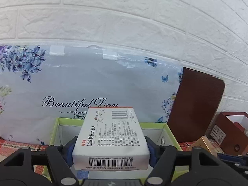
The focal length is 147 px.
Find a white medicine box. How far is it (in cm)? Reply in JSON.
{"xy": [111, 137], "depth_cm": 13.6}
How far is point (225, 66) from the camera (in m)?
0.369
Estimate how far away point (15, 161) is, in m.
0.074
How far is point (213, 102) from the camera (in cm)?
39.9
